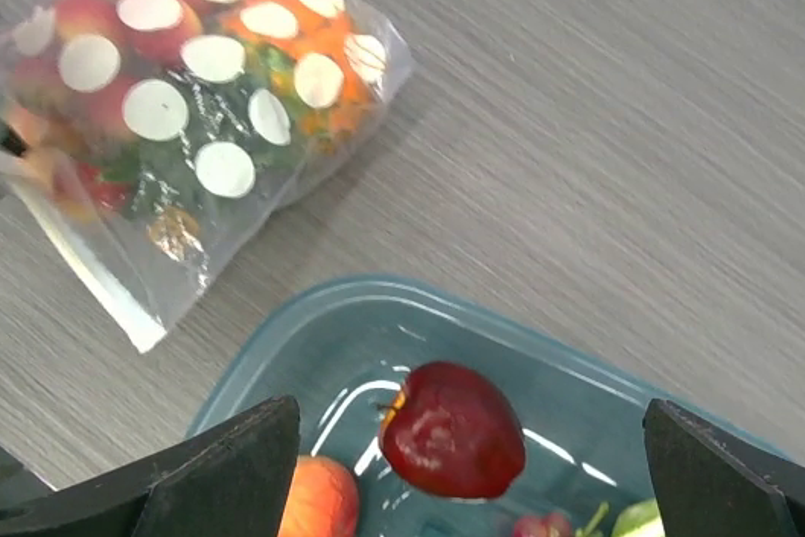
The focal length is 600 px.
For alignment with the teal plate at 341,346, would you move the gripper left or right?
Left.
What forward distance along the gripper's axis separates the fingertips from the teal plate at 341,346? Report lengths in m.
0.146 meters.
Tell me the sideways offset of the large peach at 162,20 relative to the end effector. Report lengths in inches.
Left 6.2 inches.
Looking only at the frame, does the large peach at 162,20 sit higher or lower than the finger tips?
Higher.
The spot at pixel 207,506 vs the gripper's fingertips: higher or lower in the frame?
Lower.
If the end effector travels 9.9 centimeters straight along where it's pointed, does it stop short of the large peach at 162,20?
Yep.
